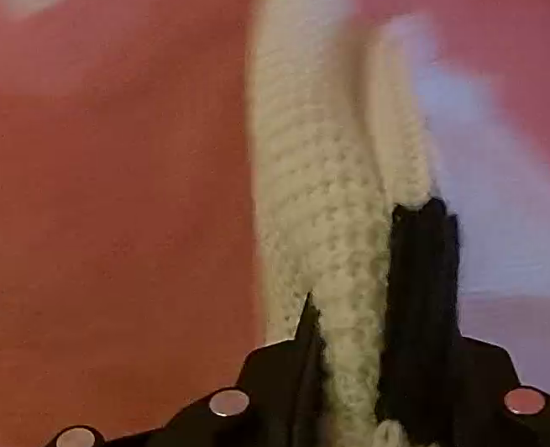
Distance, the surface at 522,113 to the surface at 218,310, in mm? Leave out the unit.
229

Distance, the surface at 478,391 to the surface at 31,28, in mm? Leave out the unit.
180

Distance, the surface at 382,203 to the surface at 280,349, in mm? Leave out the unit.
39

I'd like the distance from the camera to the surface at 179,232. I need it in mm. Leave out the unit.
168

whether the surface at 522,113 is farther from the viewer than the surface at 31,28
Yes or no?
Yes.

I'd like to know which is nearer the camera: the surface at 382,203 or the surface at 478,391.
surface at 478,391

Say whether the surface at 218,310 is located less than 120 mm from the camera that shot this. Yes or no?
No.

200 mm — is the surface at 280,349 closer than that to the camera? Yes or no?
Yes.

